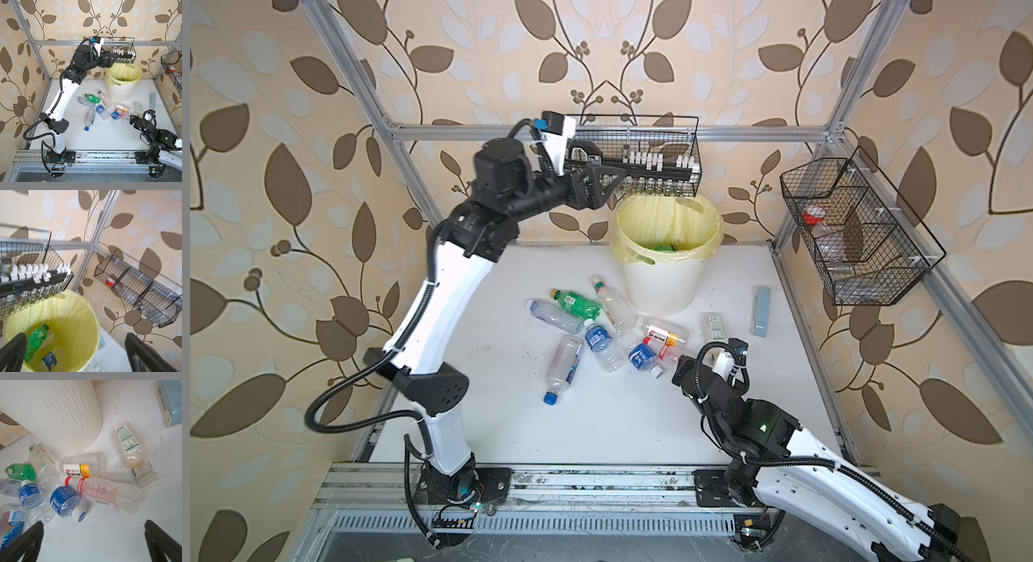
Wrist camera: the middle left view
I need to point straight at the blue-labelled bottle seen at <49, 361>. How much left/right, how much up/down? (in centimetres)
left by 11.0 cm, then down by 37.6 cm
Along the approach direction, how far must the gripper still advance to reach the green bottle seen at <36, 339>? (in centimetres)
about 20.9 cm
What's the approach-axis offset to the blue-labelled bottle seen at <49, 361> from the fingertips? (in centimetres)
about 17.6 cm
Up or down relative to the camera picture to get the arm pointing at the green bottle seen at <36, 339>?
down
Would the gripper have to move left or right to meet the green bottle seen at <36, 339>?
left
